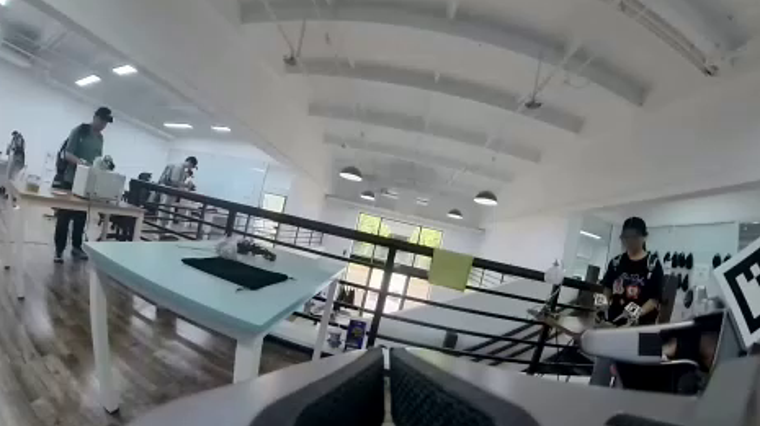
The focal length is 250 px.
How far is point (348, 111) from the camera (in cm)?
527.7
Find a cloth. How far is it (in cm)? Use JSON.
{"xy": [451, 266], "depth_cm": 175.0}
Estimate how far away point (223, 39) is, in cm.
249.6
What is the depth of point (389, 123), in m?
5.235
